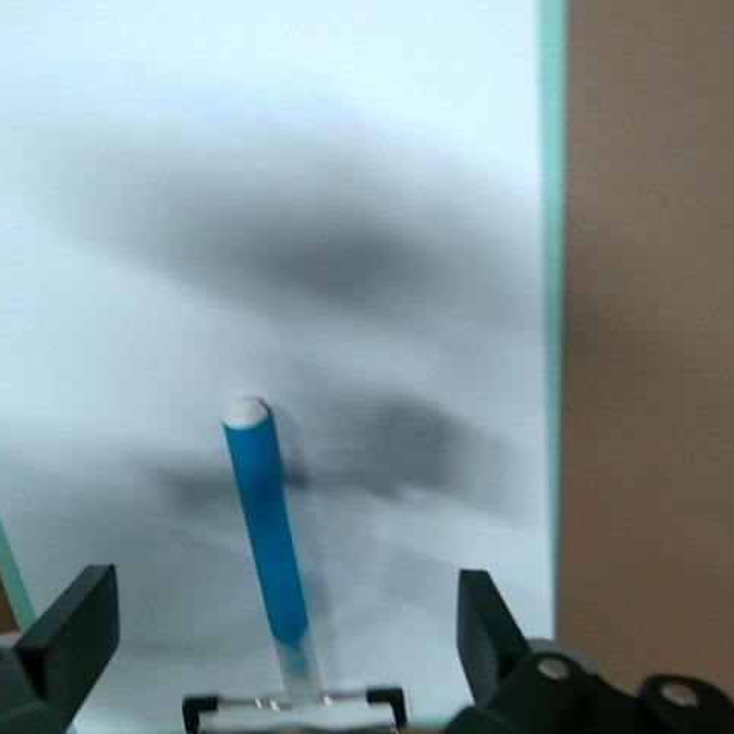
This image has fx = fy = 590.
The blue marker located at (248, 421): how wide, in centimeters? 1.5
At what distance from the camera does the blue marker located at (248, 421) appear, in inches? 7.9
